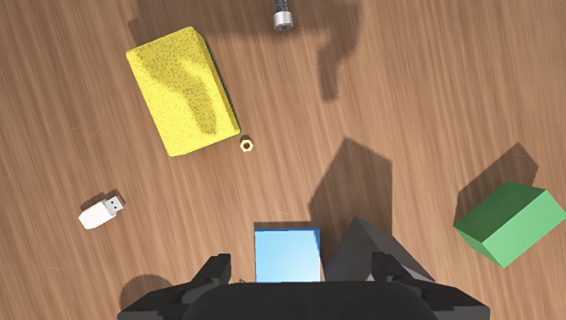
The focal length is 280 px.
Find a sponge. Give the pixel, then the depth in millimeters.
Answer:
(183,91), 216 millimeters

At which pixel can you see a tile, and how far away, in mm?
(288, 254), 249 mm

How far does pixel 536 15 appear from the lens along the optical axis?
227mm

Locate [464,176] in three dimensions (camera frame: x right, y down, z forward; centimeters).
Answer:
(16.5, 1.5, 24.2)

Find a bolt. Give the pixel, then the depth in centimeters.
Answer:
(280, 0), 22.6 centimeters

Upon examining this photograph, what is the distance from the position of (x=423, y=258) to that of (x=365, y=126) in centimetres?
13.4

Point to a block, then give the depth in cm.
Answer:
(510, 222), 20.4 cm

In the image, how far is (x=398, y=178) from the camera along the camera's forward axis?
24.6 centimetres

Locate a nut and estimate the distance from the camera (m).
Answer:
(242,145), 0.245 m

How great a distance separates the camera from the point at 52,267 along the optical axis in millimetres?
270

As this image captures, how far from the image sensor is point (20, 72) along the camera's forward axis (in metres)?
0.254

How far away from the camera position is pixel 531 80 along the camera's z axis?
0.232 m

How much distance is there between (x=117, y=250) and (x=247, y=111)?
0.581 ft

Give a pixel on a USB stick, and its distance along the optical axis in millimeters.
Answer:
(101,212), 252 millimeters

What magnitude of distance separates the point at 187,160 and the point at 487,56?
27.8cm

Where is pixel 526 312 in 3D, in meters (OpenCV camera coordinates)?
(0.233, 0.146, 0.251)

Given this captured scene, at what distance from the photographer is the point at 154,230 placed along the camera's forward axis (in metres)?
0.261

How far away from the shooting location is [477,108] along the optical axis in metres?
0.236

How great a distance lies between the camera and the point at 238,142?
0.250 metres
